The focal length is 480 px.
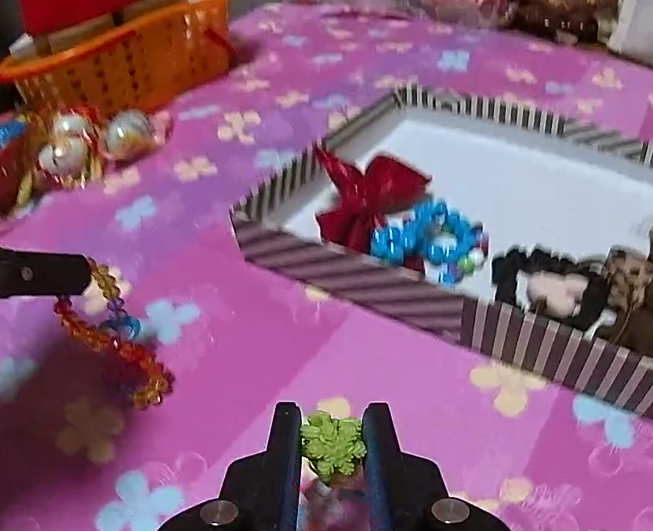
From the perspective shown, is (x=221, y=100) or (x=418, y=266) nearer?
(x=418, y=266)

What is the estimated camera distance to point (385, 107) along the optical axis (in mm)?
396

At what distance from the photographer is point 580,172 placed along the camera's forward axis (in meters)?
0.342

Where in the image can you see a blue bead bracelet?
[427, 241]

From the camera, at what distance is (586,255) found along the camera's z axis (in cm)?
27.1

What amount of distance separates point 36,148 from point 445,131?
394 mm

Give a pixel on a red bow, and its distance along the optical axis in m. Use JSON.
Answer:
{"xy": [372, 202], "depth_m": 0.301}

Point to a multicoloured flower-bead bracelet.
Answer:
[333, 441]

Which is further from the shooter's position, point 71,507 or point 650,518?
point 71,507

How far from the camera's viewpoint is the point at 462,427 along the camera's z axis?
19.9cm

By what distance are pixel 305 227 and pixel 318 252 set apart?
0.237 ft

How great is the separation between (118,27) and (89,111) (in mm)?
129

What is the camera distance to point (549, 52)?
1.999 feet

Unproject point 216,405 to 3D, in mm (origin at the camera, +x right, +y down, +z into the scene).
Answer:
(-53, 67, 221)

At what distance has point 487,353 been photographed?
22.3 cm

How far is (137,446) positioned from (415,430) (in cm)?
13.0

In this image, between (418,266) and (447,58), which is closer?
(418,266)

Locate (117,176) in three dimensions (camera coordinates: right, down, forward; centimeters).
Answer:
(-19.8, -8.7, 42.7)

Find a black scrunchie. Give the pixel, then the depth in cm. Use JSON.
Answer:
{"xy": [549, 285], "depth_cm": 23.9}

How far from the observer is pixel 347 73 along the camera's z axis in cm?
56.2

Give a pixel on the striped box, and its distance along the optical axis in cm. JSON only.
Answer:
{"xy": [364, 281], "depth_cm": 24.3}

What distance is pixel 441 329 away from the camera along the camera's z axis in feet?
0.760
